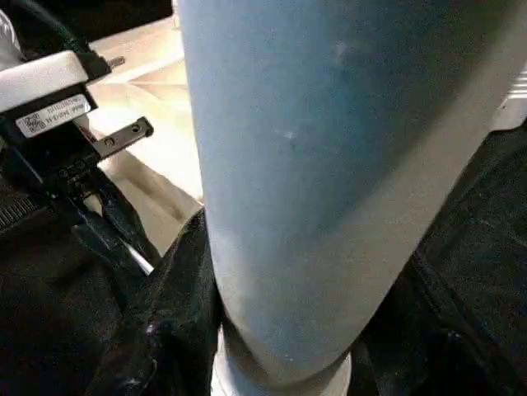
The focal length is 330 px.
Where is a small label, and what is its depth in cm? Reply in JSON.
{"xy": [51, 115], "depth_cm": 17.0}
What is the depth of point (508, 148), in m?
0.387
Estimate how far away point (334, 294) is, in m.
0.064
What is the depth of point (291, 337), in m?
0.072
